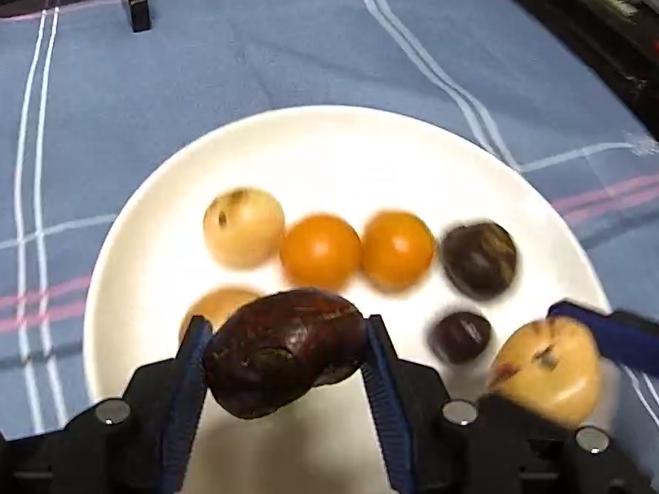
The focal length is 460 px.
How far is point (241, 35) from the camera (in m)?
0.362
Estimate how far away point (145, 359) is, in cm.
18.2
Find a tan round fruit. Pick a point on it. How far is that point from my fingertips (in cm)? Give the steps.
Where the fingertips would meet: at (283, 329), depth ≈ 13.1 cm
Tan round fruit: at (245, 219), depth ≈ 20.3 cm
Forward = object depth - fingertip depth = 20.3 - 13.1 = 7.2 cm
Right of the fingertips ≈ -1.7 cm
Down from the fingertips ≈ -3.1 cm
Total distance = √(forward² + right² + down²) = √(7.2² + (-1.7)² + (-3.1)²) = 8.0 cm
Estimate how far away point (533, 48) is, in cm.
40.5
